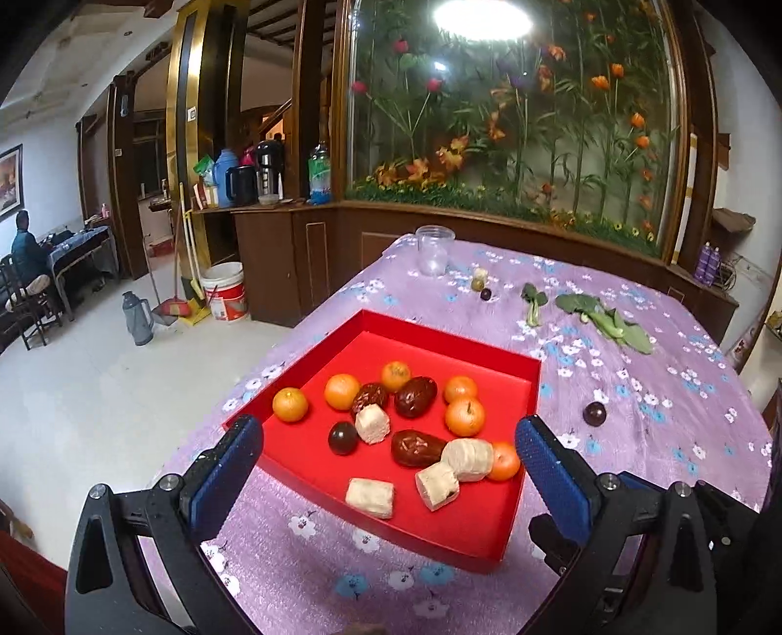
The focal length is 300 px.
<question>For the dark fruit located at (x=343, y=437) to reach the location of the red tray located at (x=297, y=455), what distances along the camera's left/right, up/down and forward/back are needed?
A) 1.6 inches to the right; 0.8 inches down; 0.1 inches forward B) 1.6 inches to the left; 0.8 inches down; 0.1 inches forward</question>
<answer>B</answer>
<question>Do you think the dark fruit located at (x=343, y=437) is narrow enough for the gripper fingers if they open to 2 inches?
A) Yes B) No</question>
<answer>A</answer>
